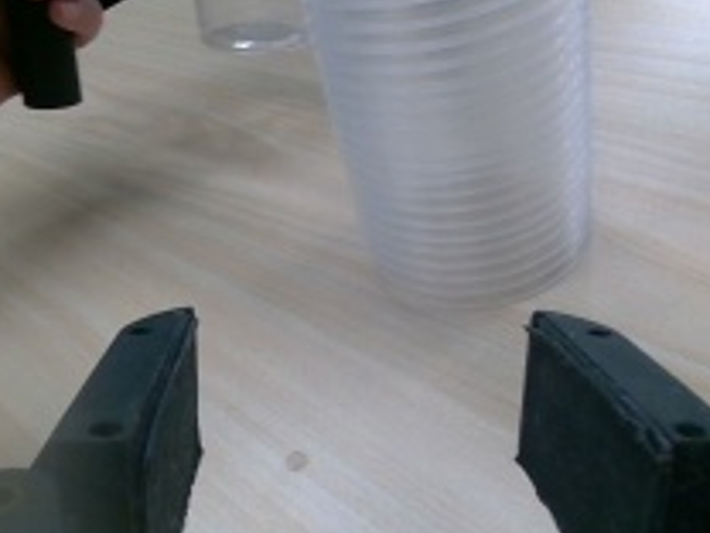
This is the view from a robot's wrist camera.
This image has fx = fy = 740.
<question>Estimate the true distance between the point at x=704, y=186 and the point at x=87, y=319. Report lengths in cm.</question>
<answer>20.9</answer>
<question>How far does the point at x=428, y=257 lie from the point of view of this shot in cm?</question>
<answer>21.5</answer>
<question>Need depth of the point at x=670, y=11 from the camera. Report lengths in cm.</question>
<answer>33.3</answer>
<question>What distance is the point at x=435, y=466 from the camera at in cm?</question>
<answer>18.1</answer>
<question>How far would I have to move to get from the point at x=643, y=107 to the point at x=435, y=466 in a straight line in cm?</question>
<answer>16.9</answer>
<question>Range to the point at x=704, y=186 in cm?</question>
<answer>24.0</answer>
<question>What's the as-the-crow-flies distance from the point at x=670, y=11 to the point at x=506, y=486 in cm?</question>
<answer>24.6</answer>
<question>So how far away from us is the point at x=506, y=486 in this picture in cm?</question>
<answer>17.3</answer>
